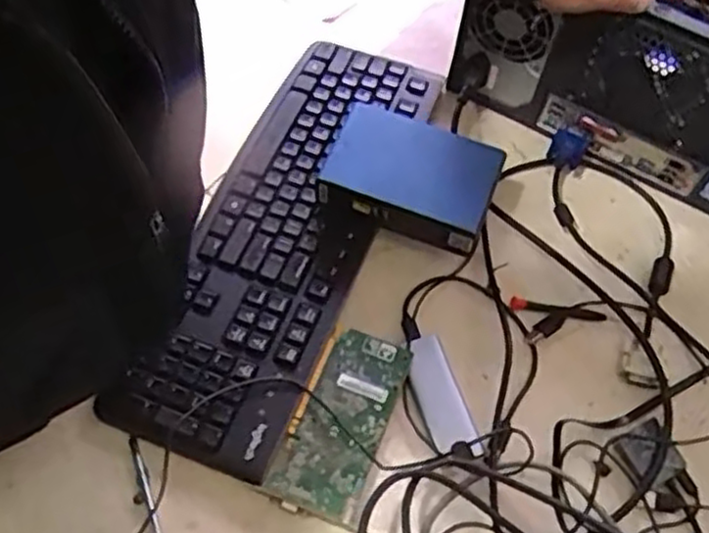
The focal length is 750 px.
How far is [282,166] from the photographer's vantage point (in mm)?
664

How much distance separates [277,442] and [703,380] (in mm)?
347

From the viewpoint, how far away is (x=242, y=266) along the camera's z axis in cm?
61.6

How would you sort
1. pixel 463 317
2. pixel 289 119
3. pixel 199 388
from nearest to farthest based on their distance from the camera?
pixel 199 388, pixel 463 317, pixel 289 119

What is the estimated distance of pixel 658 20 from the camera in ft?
1.808

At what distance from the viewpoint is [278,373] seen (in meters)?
0.576

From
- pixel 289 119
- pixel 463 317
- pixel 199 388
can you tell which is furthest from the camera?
pixel 289 119

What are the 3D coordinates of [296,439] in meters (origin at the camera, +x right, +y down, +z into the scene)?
(-0.043, 0.128, 0.558)

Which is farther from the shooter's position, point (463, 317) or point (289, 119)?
point (289, 119)

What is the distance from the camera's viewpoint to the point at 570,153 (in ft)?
2.235

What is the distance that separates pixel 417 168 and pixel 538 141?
13.6cm

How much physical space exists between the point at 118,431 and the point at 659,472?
0.410 meters

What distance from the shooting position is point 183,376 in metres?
0.569

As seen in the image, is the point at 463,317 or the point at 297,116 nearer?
the point at 463,317

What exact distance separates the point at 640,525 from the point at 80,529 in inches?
16.06

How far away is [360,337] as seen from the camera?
23.51 inches

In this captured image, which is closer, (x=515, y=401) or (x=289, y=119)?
(x=515, y=401)

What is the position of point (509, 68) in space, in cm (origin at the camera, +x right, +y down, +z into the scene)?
(14.0, -17.9, 67.9)

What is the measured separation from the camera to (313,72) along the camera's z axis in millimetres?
711

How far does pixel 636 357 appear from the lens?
608mm

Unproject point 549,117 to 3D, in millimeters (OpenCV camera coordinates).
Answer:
(180, -138, 691)

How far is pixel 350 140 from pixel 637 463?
348 millimetres

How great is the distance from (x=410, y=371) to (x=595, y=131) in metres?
0.283
